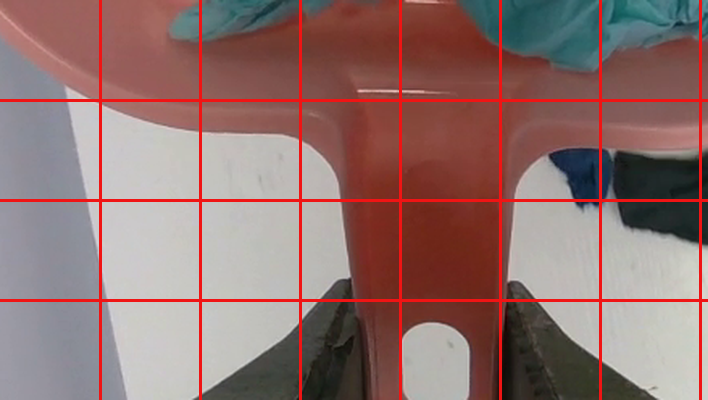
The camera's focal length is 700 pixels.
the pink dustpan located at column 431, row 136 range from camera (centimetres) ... 10.3
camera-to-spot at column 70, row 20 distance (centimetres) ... 10.7
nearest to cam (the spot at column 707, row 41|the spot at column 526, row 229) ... spot at column 707, row 41
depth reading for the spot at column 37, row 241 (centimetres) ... 65.8
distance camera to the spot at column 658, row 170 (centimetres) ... 40.7
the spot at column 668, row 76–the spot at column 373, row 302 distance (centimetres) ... 5.7
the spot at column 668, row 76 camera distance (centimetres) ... 9.7
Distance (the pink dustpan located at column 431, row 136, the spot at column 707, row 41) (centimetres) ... 4.4
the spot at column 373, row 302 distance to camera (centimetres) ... 11.3
